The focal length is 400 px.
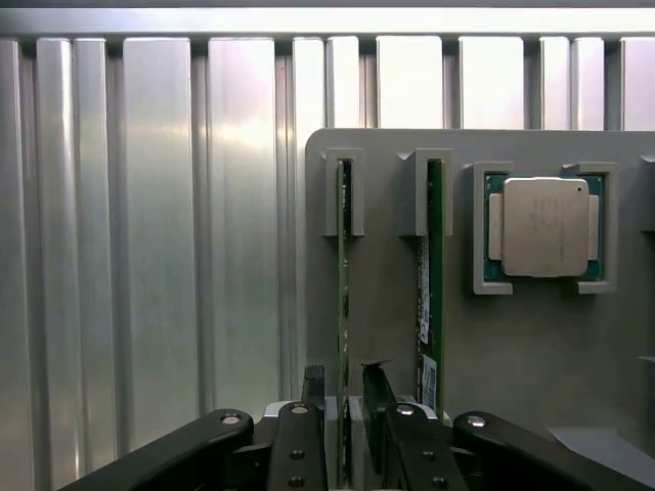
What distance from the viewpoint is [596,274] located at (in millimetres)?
178

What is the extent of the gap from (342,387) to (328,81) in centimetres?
14.0

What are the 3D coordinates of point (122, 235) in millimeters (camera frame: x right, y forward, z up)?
(-97, 189, 7)

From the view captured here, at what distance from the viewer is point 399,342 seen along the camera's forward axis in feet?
0.61

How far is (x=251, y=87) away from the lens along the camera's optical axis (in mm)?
190

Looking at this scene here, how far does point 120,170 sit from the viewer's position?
0.19m

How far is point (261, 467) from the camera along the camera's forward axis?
3.62 inches

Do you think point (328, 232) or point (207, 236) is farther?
point (207, 236)

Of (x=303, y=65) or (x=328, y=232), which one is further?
(x=303, y=65)

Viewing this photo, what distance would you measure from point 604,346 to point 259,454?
177 millimetres

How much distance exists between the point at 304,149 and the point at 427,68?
7.1cm

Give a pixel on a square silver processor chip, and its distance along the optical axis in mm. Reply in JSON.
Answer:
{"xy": [542, 226], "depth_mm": 173}

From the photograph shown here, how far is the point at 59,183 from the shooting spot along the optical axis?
0.615 ft

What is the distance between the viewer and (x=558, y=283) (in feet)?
0.62

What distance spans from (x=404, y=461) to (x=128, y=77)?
0.20 m

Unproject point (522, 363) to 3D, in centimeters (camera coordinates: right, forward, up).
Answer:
(9.2, 18.9, -5.4)

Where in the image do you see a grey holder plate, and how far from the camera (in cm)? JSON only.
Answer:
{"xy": [389, 338], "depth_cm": 18.6}

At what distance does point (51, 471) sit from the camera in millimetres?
191
